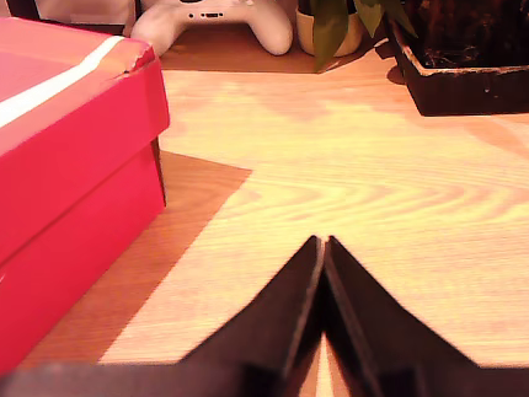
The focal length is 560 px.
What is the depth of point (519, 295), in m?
0.292
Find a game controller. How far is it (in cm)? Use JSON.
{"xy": [185, 9], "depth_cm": 56.3}
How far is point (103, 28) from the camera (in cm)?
61.5
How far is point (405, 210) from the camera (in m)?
0.353
